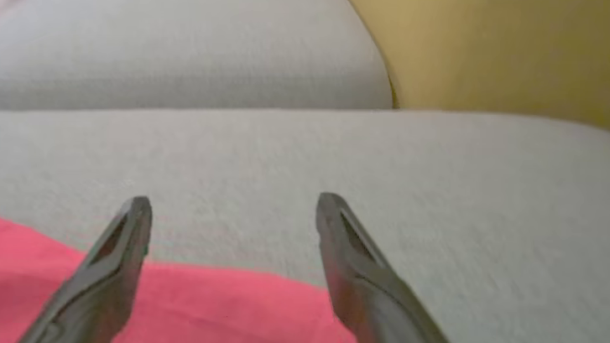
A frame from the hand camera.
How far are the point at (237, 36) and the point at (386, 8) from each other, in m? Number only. 0.23
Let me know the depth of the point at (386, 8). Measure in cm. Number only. 62
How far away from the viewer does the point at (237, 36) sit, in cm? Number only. 52
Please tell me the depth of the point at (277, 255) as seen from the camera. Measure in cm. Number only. 23
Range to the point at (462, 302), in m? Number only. 0.22
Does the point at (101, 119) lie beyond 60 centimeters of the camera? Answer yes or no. no
